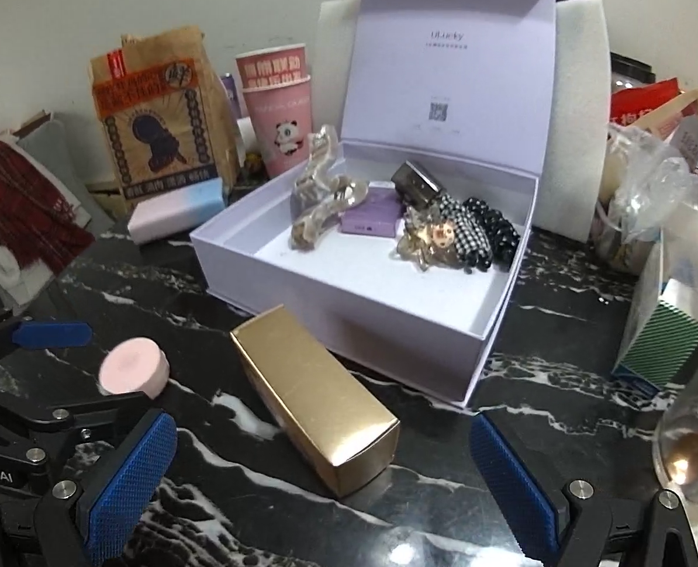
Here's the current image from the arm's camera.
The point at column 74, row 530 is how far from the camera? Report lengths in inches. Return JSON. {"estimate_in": 1.8}
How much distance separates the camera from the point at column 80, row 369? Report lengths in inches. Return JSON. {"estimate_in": 9.3}
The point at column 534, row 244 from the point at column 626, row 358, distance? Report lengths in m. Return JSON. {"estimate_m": 0.161}
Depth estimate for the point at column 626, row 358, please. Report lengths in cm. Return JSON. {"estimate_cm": 18.5}
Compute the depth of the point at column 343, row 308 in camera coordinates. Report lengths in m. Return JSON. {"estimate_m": 0.207}
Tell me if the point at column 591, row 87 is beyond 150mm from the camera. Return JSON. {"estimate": true}
